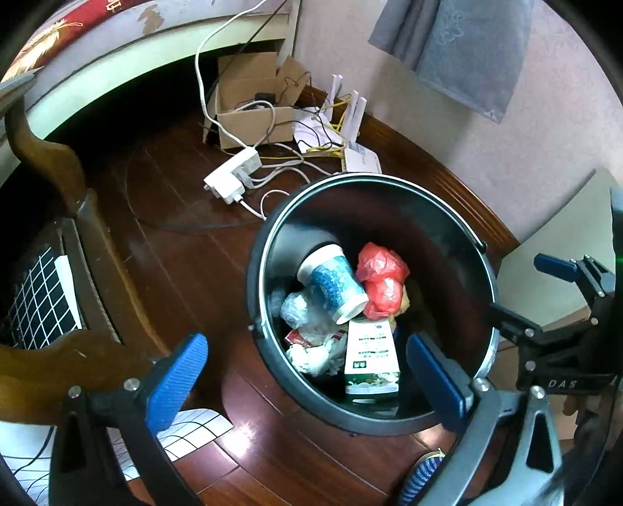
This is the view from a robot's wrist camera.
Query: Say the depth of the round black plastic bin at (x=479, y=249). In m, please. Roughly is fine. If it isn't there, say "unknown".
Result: 0.20 m
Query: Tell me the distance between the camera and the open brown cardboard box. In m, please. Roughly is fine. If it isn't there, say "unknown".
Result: 0.49 m
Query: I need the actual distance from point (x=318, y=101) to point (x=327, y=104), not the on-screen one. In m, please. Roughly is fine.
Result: 0.07 m
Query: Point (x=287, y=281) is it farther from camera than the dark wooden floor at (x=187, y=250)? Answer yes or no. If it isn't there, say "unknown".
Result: no
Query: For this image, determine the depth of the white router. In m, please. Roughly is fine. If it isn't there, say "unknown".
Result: 0.54 m
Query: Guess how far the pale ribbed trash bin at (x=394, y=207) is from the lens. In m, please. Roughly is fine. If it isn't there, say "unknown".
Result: unknown
